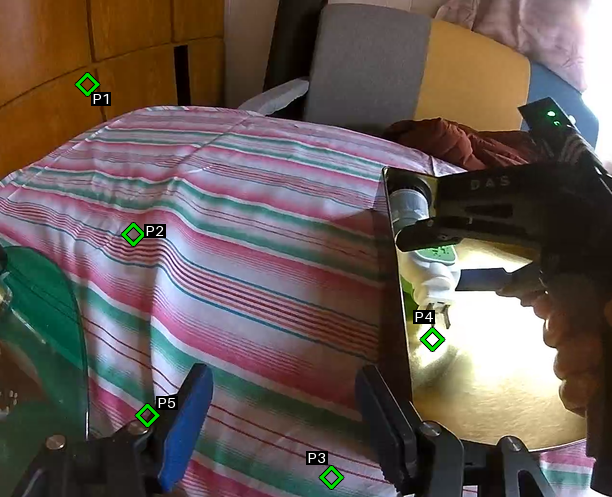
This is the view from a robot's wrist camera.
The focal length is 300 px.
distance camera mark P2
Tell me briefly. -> Mark P2 sits about 0.269 meters away.
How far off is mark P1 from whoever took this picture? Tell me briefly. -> 0.570 meters from the camera.
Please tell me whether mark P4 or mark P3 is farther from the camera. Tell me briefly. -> Mark P4, I'd say.
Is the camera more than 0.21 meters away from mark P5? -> no
